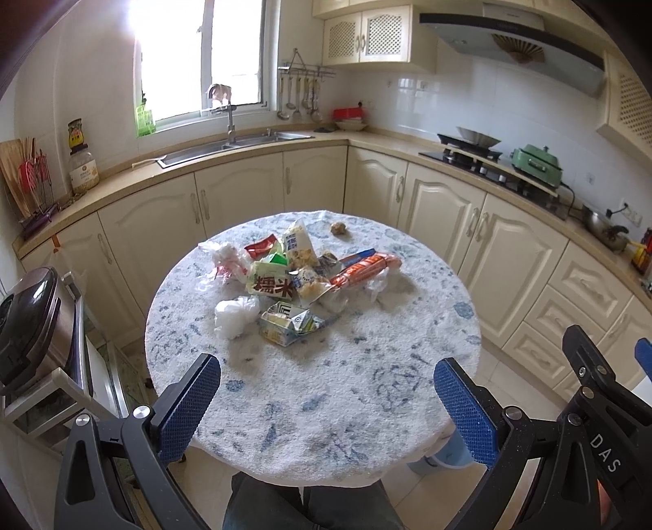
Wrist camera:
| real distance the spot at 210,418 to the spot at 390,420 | 8.8 inches |
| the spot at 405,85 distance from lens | 50.9 inches |
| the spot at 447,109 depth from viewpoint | 47.1 inches |
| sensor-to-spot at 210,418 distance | 10.2 inches |
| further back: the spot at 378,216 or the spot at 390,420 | the spot at 378,216 |
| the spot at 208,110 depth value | 45.5 inches |
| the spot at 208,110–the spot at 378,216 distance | 48.9 inches |
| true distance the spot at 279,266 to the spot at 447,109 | 62.7 inches |
